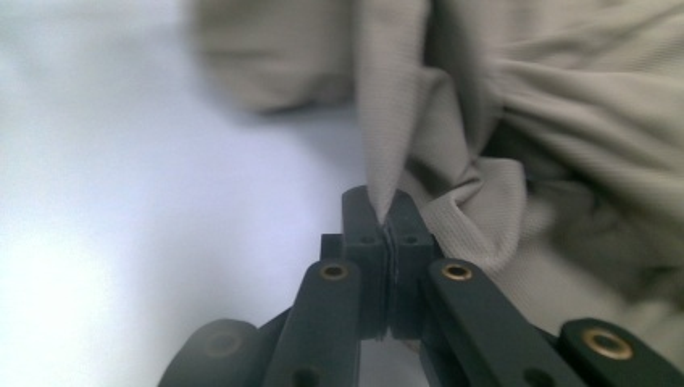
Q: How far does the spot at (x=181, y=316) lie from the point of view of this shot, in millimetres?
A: 127 millimeters
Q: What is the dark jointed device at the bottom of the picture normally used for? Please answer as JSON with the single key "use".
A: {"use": "gripping and holding objects"}
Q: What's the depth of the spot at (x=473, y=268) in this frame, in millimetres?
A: 71 millimeters
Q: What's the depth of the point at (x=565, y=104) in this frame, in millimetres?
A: 132 millimeters
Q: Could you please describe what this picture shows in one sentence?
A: A dark gripper with brass-coloured fittings is pinching a fold of crumpled grey-beige fabric above a plain white surface.
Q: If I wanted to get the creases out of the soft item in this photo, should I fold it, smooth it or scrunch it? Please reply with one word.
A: Smooth
